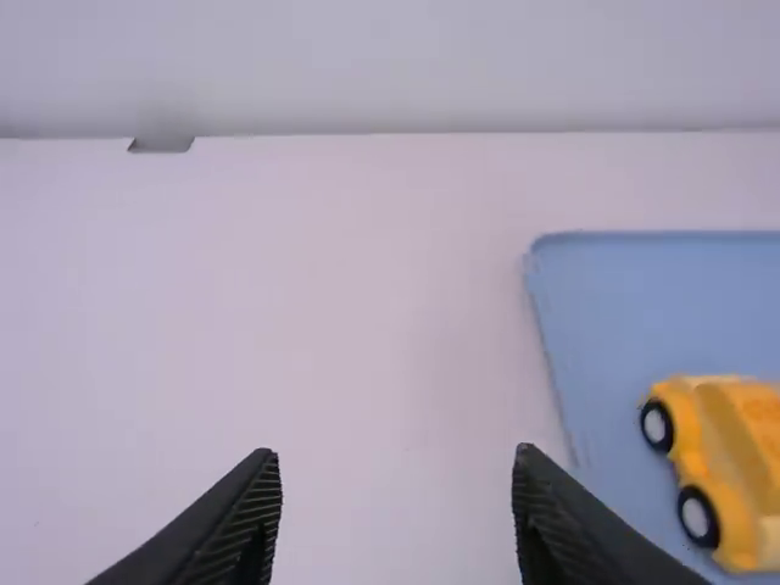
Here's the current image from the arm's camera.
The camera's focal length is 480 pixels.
### Tell me which is closer to the gripper: the yellow taxi or the blue tray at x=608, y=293.
A. the blue tray
B. the yellow taxi
B. the yellow taxi

